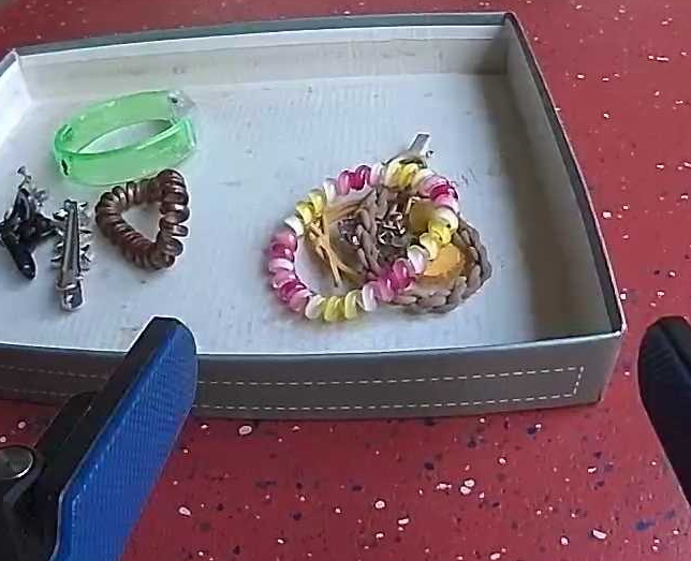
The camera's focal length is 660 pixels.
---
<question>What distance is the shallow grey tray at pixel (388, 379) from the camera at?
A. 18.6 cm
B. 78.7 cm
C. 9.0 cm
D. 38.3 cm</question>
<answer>A</answer>
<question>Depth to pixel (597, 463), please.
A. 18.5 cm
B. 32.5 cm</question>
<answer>A</answer>
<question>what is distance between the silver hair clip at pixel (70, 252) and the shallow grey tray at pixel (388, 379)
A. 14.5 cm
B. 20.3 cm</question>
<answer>A</answer>
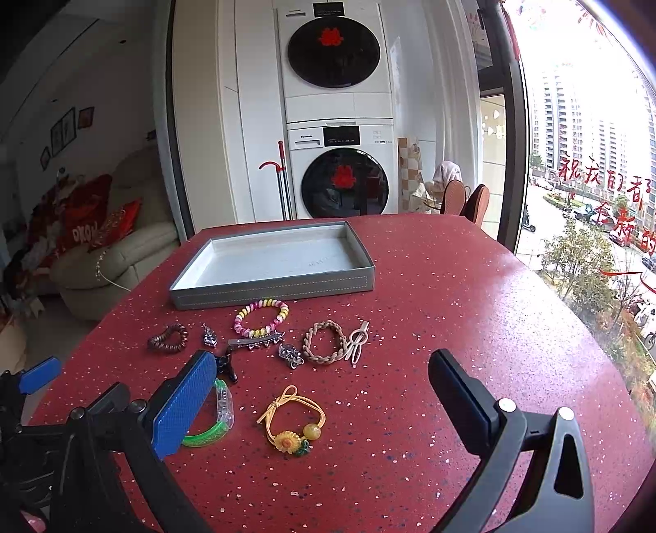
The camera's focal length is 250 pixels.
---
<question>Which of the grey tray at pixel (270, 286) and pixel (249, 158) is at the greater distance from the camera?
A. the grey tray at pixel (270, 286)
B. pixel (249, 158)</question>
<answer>B</answer>
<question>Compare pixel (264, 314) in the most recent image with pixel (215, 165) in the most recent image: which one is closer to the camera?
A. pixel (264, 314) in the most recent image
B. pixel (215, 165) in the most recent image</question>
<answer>A</answer>
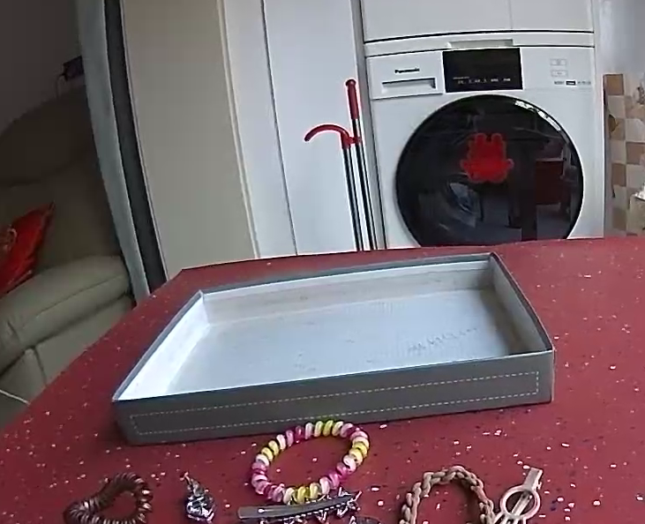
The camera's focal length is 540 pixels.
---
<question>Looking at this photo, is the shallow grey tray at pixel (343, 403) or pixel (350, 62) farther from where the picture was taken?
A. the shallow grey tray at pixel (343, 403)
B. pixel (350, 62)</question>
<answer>B</answer>
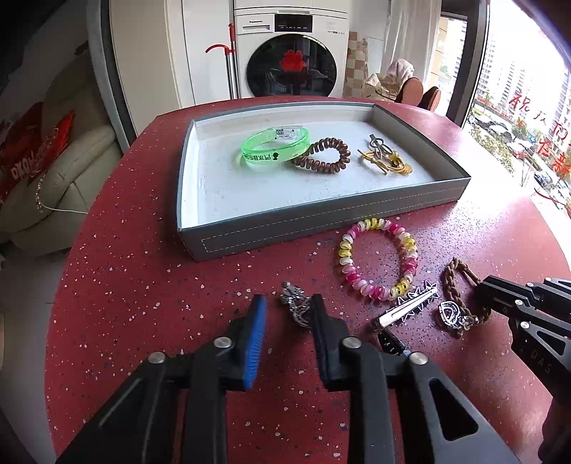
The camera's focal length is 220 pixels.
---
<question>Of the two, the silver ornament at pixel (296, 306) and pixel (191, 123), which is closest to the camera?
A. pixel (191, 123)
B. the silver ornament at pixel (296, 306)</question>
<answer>B</answer>
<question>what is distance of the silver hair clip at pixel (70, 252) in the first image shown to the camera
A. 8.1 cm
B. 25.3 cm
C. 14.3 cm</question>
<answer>B</answer>
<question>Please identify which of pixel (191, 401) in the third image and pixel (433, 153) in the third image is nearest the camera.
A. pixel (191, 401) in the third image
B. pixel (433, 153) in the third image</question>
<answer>A</answer>
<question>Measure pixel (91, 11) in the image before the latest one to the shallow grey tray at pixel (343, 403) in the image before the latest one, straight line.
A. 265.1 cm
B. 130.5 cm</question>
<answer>B</answer>
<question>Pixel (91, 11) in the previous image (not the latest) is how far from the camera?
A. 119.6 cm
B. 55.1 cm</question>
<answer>A</answer>
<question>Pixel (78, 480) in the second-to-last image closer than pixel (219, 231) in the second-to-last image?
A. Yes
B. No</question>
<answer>A</answer>
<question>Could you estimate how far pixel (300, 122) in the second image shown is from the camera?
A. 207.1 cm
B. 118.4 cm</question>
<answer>B</answer>
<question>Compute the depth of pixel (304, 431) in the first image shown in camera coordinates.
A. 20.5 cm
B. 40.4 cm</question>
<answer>A</answer>
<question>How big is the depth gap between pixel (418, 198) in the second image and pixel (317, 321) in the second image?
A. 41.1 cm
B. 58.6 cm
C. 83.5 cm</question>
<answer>C</answer>
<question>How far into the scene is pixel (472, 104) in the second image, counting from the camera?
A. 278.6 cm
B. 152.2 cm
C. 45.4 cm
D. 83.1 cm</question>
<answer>D</answer>
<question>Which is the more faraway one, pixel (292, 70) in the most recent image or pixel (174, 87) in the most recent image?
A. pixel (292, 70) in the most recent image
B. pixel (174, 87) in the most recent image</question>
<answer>A</answer>
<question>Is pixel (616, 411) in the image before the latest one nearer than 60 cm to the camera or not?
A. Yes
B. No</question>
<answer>A</answer>
